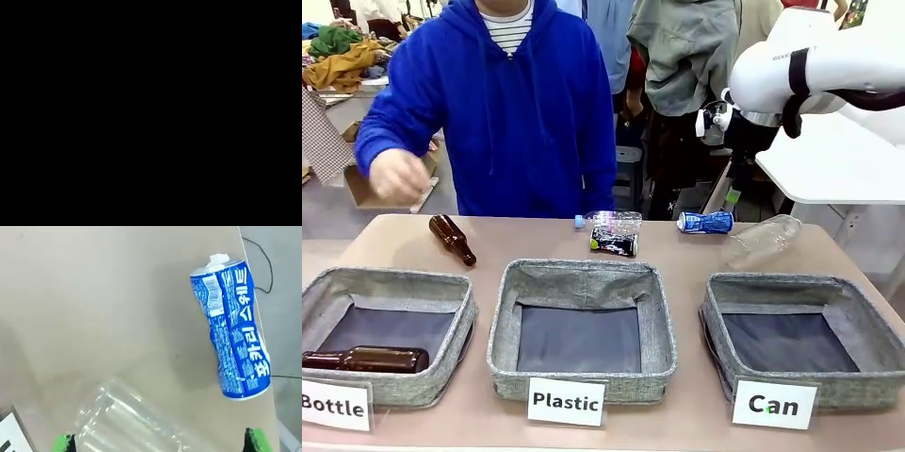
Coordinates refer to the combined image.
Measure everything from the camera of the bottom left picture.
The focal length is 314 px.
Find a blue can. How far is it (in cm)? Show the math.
Location: (231, 328)
Opposite edges: (215, 256), (254, 395)
Apparent size = √((254 - 215)² + (395 - 256)²) = 144 px
True size ≈ 13.5 cm
Depth = focal length · true size / apparent size = 314 · 13.5 / 144 = 29.4 cm
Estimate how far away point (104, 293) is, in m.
0.295
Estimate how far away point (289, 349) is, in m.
1.279
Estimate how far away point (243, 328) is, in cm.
27.5
